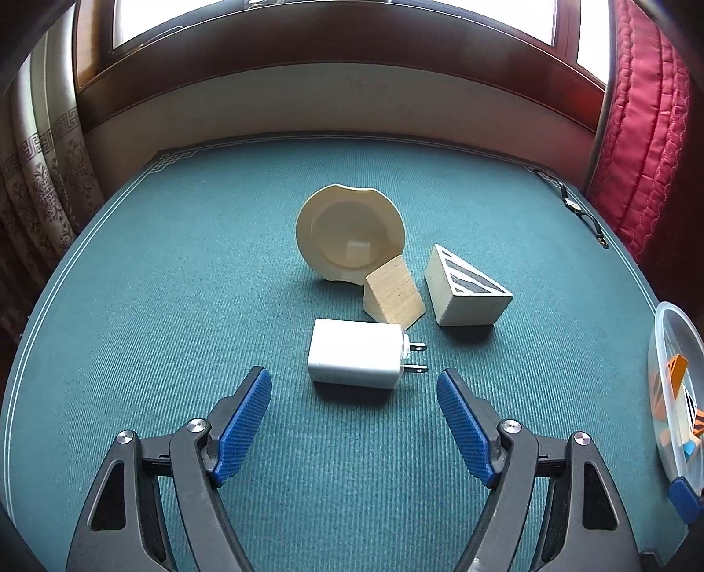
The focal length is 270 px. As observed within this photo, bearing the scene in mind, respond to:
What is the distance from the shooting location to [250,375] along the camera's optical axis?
0.345ft

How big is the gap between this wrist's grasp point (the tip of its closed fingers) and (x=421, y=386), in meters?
0.040

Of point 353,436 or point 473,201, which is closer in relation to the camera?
point 353,436

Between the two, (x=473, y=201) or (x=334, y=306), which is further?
(x=473, y=201)

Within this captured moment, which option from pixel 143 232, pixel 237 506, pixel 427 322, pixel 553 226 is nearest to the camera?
pixel 237 506

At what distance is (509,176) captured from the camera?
323 millimetres

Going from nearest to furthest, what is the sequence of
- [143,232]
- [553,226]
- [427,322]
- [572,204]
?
[427,322] → [143,232] → [553,226] → [572,204]

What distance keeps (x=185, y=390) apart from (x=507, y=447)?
153 mm

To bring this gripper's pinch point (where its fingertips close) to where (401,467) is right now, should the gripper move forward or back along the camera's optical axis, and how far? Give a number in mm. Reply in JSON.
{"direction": "back", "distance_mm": 22}

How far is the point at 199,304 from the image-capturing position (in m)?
0.162

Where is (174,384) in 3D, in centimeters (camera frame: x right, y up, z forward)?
(-10.2, -5.0, 12.6)

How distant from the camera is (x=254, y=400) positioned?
0.096 m

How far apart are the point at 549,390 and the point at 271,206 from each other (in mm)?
265

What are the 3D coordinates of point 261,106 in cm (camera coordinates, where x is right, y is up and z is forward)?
(-14.3, 30.3, 33.5)

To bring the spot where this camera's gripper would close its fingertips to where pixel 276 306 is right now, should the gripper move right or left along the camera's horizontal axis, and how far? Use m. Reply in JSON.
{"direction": "left", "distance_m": 0.047}

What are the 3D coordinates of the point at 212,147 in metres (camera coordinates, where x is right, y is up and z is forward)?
(-0.224, 0.241, 0.346)

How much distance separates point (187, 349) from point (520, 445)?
17.1cm

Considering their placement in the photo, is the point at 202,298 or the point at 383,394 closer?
the point at 383,394

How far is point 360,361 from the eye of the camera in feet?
0.396

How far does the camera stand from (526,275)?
0.632ft

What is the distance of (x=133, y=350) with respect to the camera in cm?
13.5

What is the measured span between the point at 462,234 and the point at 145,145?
1.821 feet

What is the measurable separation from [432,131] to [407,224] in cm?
27.5

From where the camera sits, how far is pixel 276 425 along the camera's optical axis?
0.392 feet

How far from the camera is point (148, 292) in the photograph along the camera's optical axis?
16.6 centimetres

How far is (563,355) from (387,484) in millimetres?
146

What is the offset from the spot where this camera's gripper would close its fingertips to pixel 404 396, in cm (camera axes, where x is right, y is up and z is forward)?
(2.7, -1.6, 0.1)
